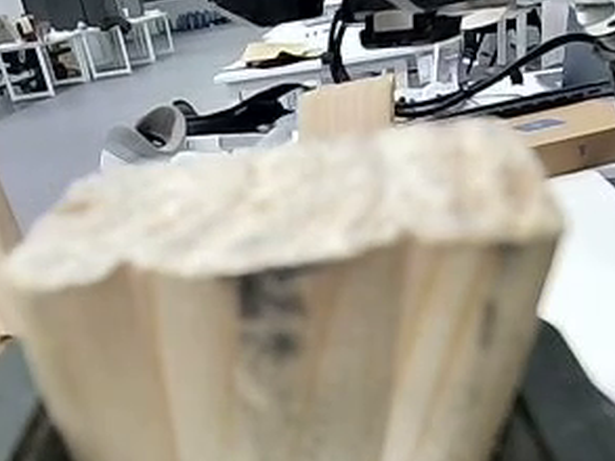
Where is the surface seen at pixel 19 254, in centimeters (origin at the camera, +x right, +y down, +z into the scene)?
(-2.7, 0.2, 5.8)

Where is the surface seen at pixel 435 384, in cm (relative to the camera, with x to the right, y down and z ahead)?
(1.2, 1.4, 5.9)

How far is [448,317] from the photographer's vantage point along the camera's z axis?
0.056m

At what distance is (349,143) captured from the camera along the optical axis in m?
0.068

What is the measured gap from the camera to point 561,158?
799 millimetres

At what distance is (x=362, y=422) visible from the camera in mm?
61

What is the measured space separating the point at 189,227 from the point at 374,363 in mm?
21

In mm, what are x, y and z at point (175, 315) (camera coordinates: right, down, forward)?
(-11, 7, 53)

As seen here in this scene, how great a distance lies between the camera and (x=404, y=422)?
61 millimetres

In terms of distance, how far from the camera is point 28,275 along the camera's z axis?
5.5 cm

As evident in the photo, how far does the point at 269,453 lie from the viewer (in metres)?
0.061

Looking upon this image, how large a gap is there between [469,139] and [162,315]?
3.5 cm

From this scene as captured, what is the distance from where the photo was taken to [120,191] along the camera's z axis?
65 mm

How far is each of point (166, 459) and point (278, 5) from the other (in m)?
0.281

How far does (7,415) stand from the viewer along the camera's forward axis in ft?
0.193
